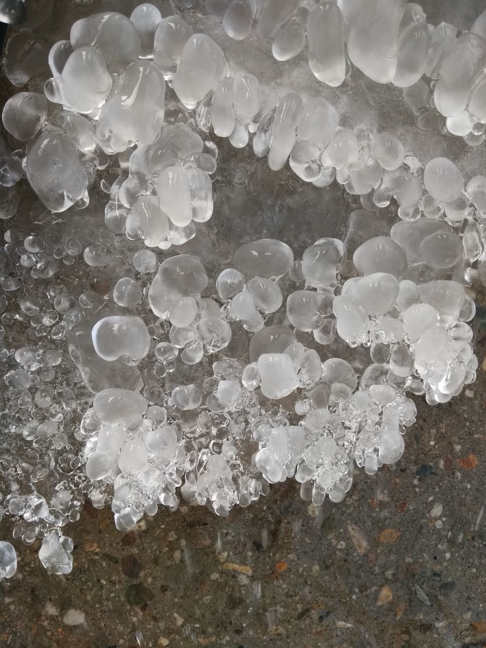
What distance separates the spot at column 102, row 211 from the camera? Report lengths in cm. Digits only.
44.0

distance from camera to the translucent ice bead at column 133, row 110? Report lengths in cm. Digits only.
40.6

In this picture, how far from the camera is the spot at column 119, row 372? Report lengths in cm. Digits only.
43.6

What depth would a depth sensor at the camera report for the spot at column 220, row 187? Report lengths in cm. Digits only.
44.6

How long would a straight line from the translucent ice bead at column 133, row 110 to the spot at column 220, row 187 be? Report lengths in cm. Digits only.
6.1

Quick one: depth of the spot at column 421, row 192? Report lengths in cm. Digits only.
44.4

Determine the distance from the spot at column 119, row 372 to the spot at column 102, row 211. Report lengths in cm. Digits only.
7.7

